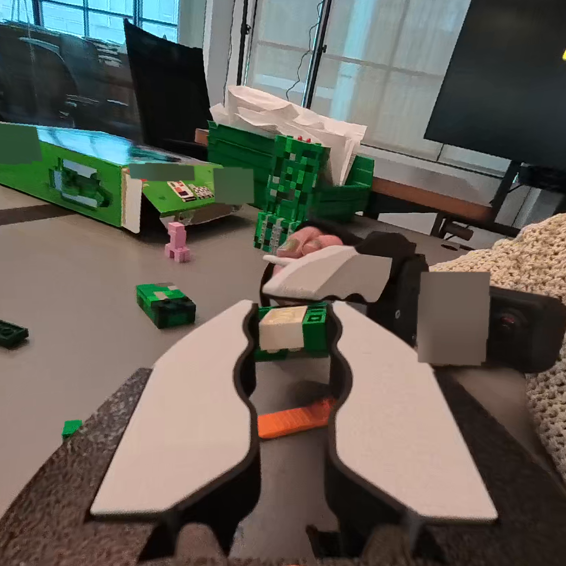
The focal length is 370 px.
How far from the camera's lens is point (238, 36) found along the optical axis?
4.168 meters

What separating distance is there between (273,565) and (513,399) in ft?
1.089

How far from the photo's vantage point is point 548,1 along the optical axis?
2325mm

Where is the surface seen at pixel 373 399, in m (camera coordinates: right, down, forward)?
(0.021, 0.027, 0.082)

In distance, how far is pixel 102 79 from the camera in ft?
11.514

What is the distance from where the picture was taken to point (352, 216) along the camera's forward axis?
2.690 feet

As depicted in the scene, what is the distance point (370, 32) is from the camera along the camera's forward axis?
393.6 centimetres

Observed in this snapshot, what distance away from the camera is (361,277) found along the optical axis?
0.649ft

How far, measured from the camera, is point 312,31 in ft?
13.414

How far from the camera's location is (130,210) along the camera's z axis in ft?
1.527

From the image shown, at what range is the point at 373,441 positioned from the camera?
0.234 ft

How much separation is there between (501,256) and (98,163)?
18.48 inches

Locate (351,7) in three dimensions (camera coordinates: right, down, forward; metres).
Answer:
(0.668, -2.568, 3.944)

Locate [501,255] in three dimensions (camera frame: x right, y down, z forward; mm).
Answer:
(226, -25, 387)
